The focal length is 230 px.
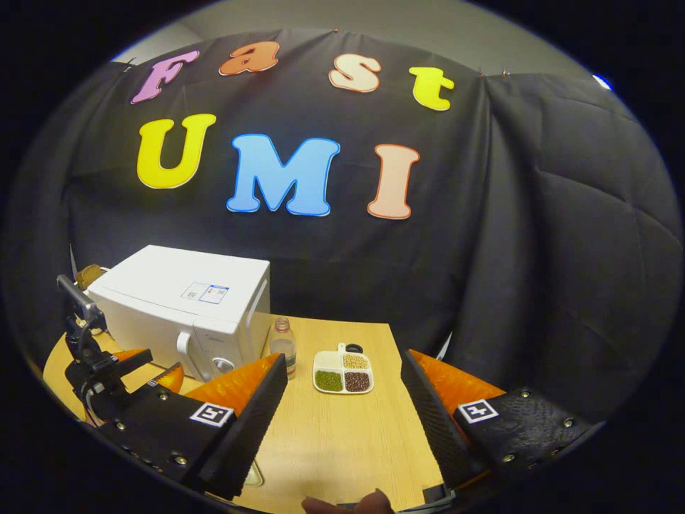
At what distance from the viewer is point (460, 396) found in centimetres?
7.8

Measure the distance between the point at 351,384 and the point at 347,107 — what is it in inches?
35.54

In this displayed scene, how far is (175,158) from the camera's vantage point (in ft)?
1.795

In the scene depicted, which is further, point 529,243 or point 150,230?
point 150,230

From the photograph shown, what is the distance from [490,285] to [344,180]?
58.6cm

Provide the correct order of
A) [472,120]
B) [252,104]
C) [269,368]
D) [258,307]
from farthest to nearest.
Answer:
[472,120] > [252,104] > [258,307] > [269,368]

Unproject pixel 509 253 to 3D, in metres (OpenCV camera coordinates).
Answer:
(0.506, -0.014, 0.558)

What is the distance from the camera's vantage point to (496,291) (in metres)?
0.576

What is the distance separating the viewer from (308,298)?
31.00 inches

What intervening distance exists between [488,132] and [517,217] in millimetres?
427

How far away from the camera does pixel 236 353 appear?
1.122ft

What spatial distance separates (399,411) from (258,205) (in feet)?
2.465

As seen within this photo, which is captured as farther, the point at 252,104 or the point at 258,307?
the point at 252,104

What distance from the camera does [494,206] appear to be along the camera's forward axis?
616 mm

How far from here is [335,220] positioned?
0.718m

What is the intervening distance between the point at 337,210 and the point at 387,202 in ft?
0.545

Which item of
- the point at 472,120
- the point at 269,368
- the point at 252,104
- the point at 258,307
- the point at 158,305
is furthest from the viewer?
the point at 472,120

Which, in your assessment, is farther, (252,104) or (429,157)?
(429,157)

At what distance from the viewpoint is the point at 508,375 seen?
46.5 cm

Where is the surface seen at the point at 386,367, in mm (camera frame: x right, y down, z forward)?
(117, 330, 533)

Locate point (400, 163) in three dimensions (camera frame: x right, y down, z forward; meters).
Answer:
(0.192, -0.352, 0.682)

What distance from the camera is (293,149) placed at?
624mm

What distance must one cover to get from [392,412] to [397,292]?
48.9 centimetres
